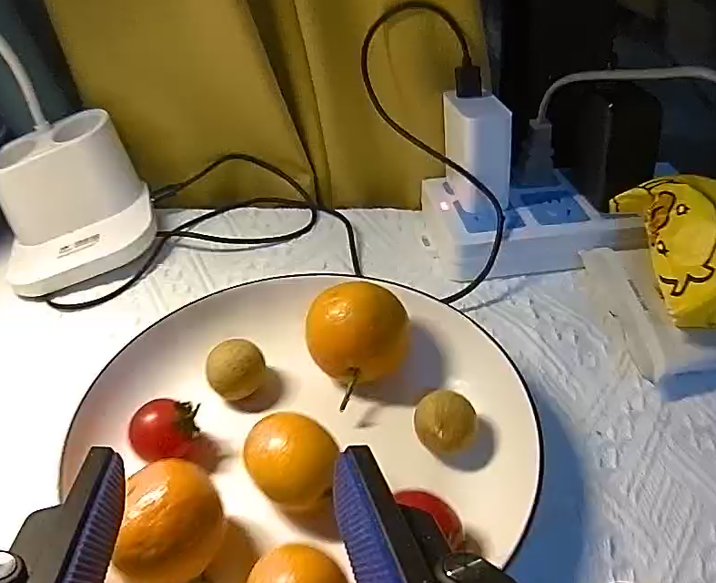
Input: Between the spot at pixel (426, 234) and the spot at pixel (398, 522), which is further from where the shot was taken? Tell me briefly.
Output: My answer is the spot at pixel (426, 234).
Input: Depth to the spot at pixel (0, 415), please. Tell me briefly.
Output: That's 23.1 cm.
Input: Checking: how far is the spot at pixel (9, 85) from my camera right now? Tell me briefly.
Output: It's 29.1 cm away.
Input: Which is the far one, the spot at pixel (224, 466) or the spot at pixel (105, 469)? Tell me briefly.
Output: The spot at pixel (224, 466) is farther.
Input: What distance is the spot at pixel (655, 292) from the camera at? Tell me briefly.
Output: The camera is 25.9 cm from the spot at pixel (655, 292).
